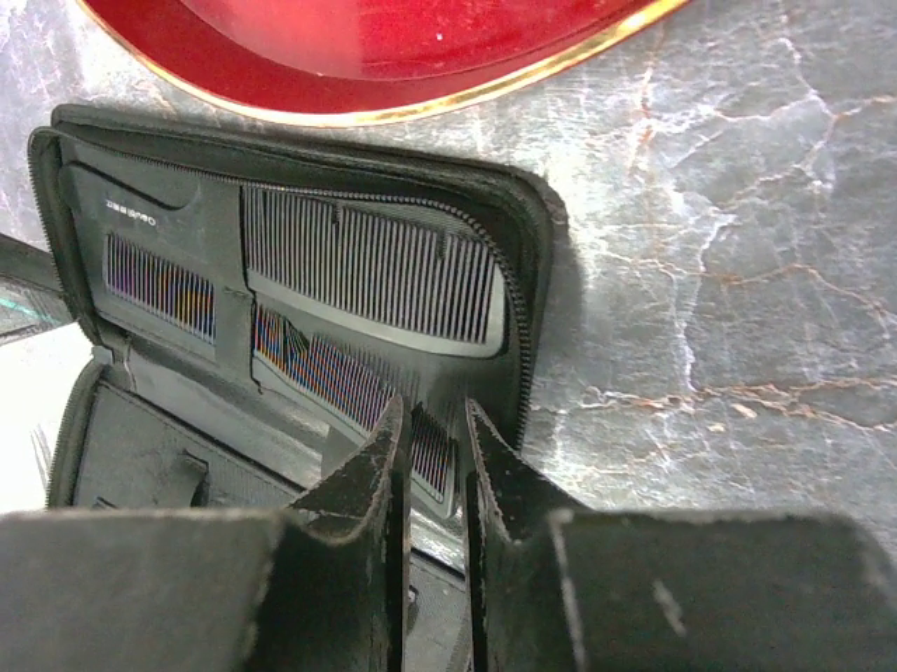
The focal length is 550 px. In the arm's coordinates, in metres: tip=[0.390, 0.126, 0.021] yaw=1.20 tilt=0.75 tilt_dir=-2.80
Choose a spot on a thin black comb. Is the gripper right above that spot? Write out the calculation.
Thin black comb: pixel (138, 276)
Where the gripper would land: (447, 407)
Offset right in the image ≈ -0.144 m
Offset up in the image ≈ 0.021 m
Image right, in the arm's axes = (cos(yaw), sin(yaw)) = (cos(1.20), sin(1.20)) = (0.362, 0.932)
Image up, in the arm's axes = (-sin(yaw), cos(yaw)) = (-0.932, 0.362)
Move = offset right × image right + offset up × image up = -0.144 × (0.362, 0.932) + 0.021 × (-0.932, 0.362) = (-0.072, -0.127) m
Goal = tip + move = (0.390, 0.126) + (-0.072, -0.127) = (0.318, -0.001) m
Distance to move = √((-0.072)² + (-0.127)²) = 0.146 m
Lined up (within 0.02 m)? 0.146 ≥ 0.02, so no
